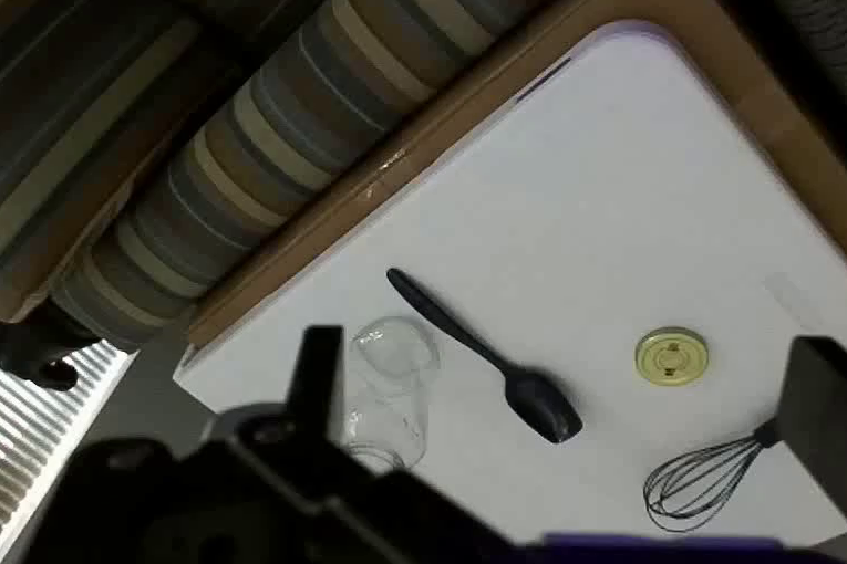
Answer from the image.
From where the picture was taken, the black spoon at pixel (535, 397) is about 0.802 m away.
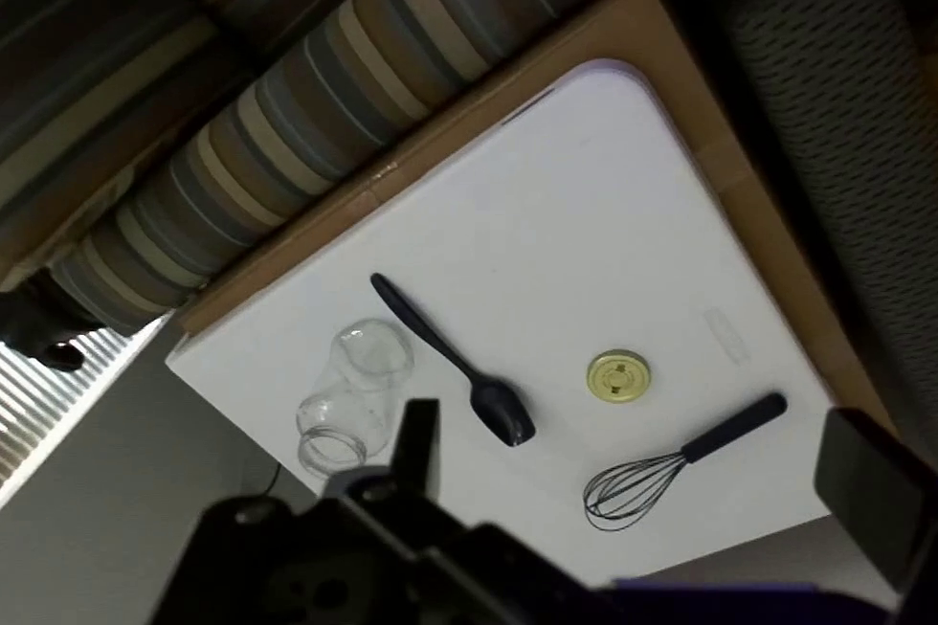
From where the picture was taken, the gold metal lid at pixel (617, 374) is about 0.753 m away.
